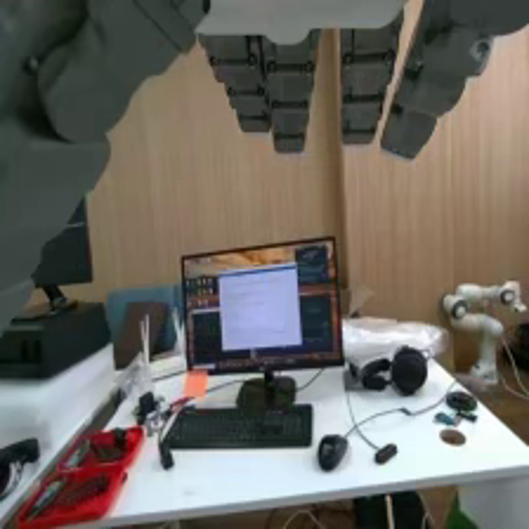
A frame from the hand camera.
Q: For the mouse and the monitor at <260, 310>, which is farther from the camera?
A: the monitor
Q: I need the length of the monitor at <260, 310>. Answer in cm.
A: about 52.0 cm
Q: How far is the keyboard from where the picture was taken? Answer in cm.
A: about 97.5 cm
